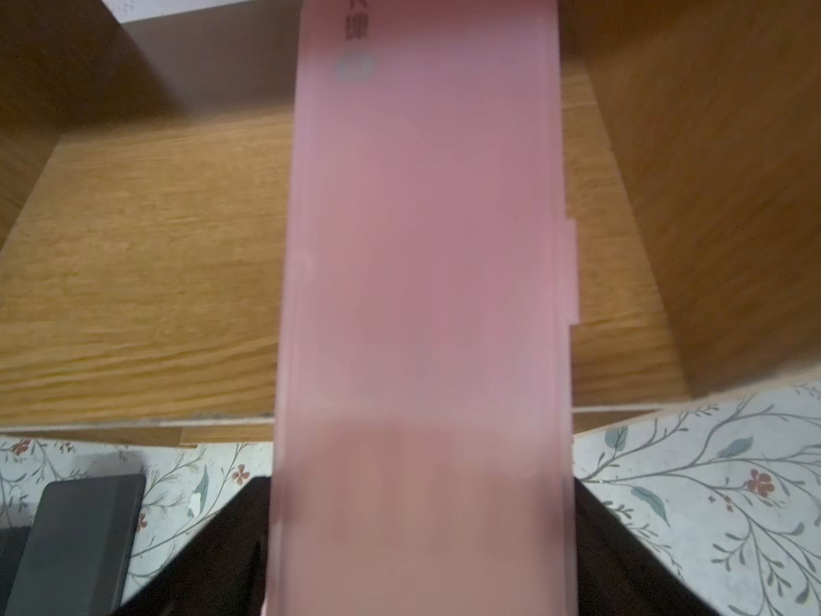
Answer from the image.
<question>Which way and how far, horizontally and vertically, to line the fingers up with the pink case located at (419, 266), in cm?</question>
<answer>0.1 to the right; 5.7 up</answer>
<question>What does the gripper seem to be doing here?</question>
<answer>Holding or moving a pink case</answer>
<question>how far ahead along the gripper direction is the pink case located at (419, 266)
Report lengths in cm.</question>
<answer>2.0</answer>
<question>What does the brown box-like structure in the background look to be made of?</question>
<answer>Wood or wood veneer</answer>
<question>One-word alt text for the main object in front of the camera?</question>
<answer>Case</answer>
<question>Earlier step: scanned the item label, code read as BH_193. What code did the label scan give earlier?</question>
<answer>BH_193</answer>
